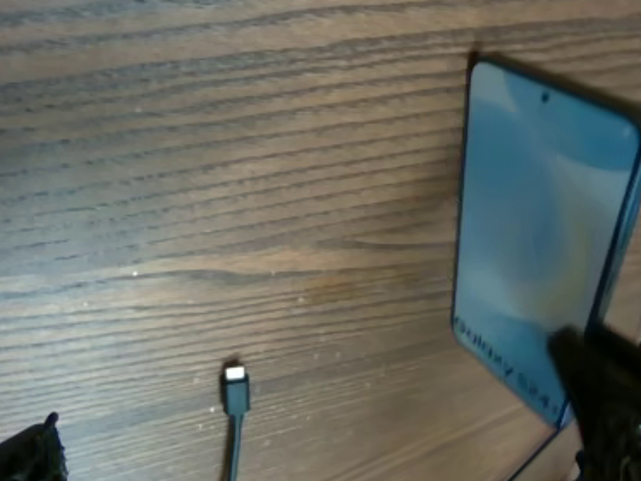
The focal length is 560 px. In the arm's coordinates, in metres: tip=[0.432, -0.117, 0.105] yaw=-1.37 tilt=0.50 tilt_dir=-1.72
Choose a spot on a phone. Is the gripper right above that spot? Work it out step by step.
Phone: at (559, 145)
Where the gripper would land: (145, 177)
Offset right in the picture ≈ 0.133 m
Offset up in the picture ≈ 0.002 m
Picture right, in the arm's axes = (cos(yaw), sin(yaw)) = (cos(-1.37), sin(-1.37)) = (0.199, -0.980)
Picture up, in the arm's axes = (-sin(yaw), cos(yaw)) = (0.980, 0.199)
Move = offset right × picture right + offset up × picture up = 0.133 × (0.199, -0.980) + 0.002 × (0.980, 0.199) = (0.028, -0.130) m
Target = tip + move = (0.432, -0.117) + (0.028, -0.130) = (0.460, -0.247) m
Length of the move = √(0.028² + (-0.130)²) = 0.133 m
Lined up (within 0.02 m)? 0.133 ≥ 0.02, so no
